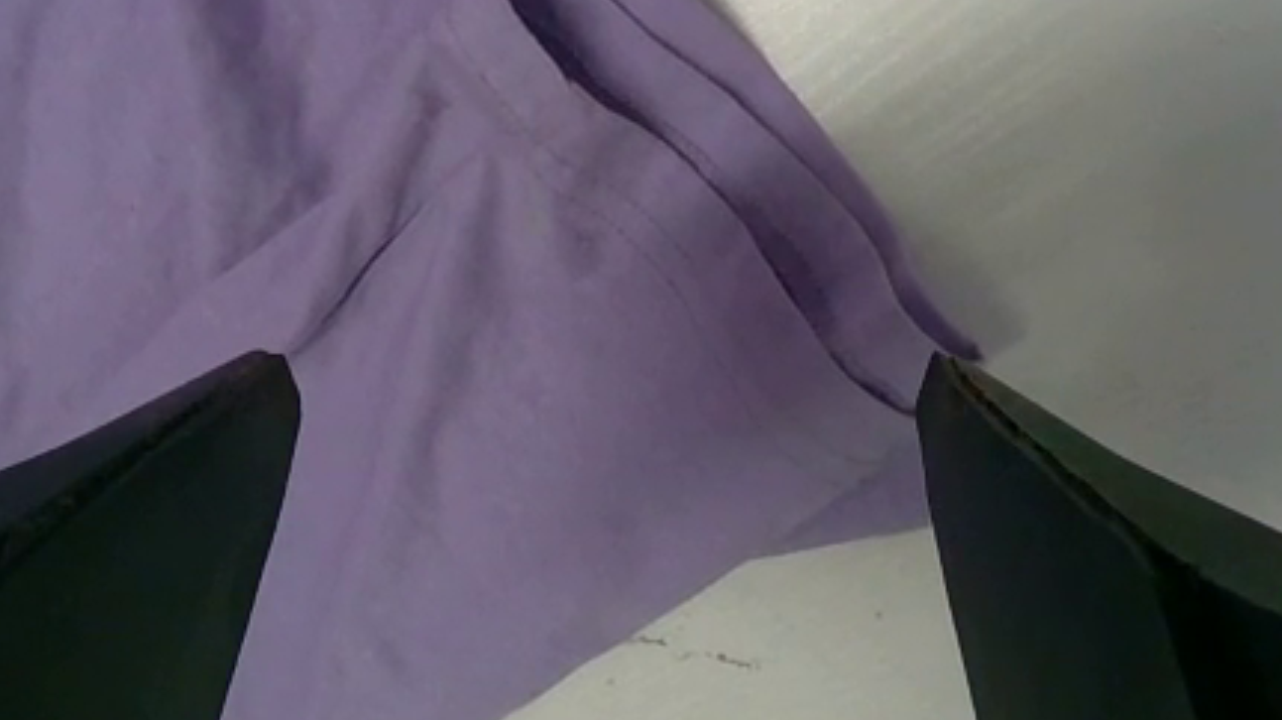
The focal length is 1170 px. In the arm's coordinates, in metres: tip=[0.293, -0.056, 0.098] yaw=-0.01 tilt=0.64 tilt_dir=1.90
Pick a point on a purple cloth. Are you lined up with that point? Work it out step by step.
Purple cloth: pixel (174, 13)
Going straight down, the gripper lands at: (723, 225)
Gap right in the image ≈ -0.117 m
Gap up in the image ≈ 0.036 m
Image right, in the arm's axes = (cos(yaw), sin(yaw)) = (cos(-0.01), sin(-0.01)) = (1.000, -0.010)
Image up, in the arm's axes = (-sin(yaw), cos(yaw)) = (0.010, 1.000)
Move = gap right * image right + gap up * image up = -0.117 * (1.000, -0.010) + 0.036 * (0.010, 1.000) = (-0.117, 0.037) m
Goal = tip + move = (0.293, -0.056) + (-0.117, 0.037) = (0.176, -0.019) m
Length of the move = sqrt((-0.117)^2 + 0.037^2) = 0.123 m
Lined up (within 0.02 m)? 0.123 >= 0.02, so no
